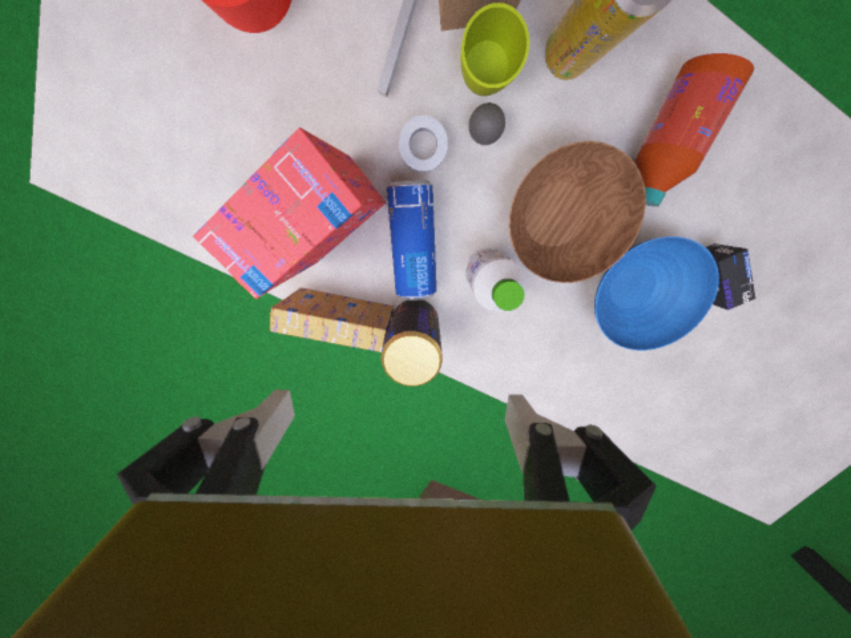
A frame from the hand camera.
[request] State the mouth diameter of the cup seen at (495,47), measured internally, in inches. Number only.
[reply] 2
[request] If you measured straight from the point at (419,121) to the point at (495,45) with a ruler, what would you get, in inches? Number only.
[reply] 4
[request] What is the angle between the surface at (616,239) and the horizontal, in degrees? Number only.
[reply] 63
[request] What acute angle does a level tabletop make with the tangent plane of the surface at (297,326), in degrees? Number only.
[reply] 0
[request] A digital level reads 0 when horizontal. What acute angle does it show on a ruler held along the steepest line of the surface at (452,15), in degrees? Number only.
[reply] 90
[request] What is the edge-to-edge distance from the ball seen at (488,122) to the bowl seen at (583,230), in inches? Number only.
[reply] 2
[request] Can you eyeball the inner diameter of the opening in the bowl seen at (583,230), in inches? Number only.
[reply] 6
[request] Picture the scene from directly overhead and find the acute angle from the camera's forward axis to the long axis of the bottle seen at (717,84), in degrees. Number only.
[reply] 17
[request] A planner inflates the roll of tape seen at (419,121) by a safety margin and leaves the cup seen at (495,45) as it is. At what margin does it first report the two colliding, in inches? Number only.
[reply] 2
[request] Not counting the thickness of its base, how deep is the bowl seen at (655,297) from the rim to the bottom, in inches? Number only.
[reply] 2
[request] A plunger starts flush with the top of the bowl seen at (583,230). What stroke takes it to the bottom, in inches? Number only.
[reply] 2
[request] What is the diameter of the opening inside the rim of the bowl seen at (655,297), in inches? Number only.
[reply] 6
